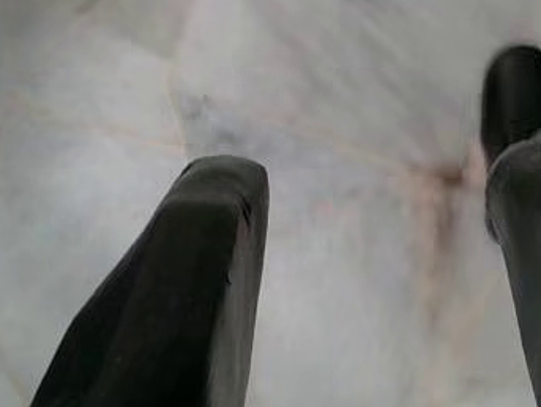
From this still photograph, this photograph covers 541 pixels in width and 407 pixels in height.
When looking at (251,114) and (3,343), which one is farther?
(3,343)

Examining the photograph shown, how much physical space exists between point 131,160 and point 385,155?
0.253 metres

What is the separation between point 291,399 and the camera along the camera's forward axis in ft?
2.197

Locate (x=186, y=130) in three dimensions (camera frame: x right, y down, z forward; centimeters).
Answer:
(-8.2, -7.4, 64.1)

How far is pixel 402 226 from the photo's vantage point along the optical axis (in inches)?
24.70

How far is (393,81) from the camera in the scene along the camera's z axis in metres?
0.600

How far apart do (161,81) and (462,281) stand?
35.8 centimetres

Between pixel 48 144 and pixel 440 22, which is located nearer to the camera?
pixel 440 22

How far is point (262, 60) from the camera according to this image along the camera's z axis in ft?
2.029

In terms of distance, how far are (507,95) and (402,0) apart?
0.134 m

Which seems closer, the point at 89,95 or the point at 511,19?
the point at 511,19

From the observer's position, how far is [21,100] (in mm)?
664

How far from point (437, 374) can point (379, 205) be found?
18.1 cm

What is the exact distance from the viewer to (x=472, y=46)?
1.914 feet

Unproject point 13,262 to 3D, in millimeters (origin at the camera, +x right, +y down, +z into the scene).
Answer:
(-261, 58, 693)

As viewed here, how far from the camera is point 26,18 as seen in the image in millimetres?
644

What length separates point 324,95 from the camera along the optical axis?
2.013 ft

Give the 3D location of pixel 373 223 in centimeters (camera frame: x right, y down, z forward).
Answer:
(10.1, 1.9, 62.5)

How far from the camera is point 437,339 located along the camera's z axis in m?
0.638

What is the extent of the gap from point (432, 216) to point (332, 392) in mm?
205

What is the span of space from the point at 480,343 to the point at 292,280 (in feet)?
0.647
